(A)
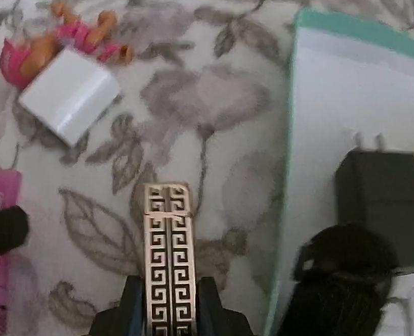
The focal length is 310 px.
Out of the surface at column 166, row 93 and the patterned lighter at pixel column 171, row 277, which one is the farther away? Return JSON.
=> {"value": "surface at column 166, row 93"}
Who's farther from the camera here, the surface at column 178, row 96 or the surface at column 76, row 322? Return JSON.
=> {"value": "surface at column 178, row 96"}
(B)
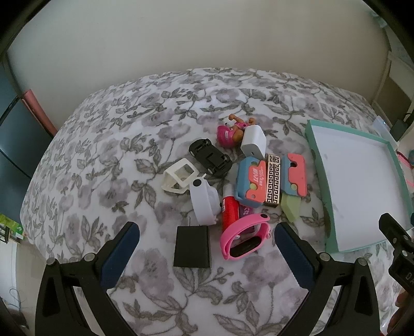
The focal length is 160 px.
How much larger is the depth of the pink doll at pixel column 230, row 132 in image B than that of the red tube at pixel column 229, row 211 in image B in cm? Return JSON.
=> {"value_cm": 4.6}
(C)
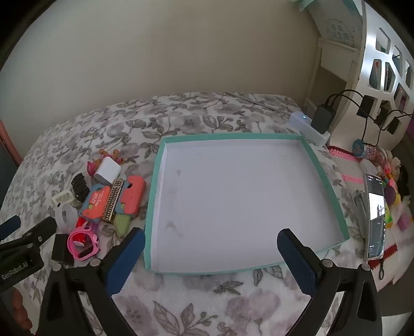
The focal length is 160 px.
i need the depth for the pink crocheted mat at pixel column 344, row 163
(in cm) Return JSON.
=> {"value_cm": 29.5}
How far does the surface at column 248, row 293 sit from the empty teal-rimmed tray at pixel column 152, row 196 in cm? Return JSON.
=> {"value_cm": 18.1}
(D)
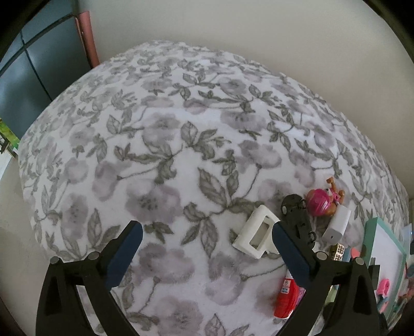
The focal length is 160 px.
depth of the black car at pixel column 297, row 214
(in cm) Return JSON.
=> {"value_cm": 16.0}
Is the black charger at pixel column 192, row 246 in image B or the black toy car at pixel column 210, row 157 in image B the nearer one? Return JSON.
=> {"value": "black charger"}
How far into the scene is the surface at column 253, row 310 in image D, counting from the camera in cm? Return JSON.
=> {"value_cm": 13.1}
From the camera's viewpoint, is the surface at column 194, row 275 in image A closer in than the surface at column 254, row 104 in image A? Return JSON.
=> {"value": true}
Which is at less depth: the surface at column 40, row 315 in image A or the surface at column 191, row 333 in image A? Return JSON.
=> {"value": "surface at column 191, row 333 in image A"}
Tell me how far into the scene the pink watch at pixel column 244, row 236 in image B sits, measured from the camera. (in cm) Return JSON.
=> {"value_cm": 18.6}
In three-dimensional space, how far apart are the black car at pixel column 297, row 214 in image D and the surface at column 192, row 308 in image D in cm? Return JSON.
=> {"value_cm": 16.1}
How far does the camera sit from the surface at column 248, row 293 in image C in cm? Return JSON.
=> {"value_cm": 15.7}
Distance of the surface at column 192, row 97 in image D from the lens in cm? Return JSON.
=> {"value_cm": 26.7}
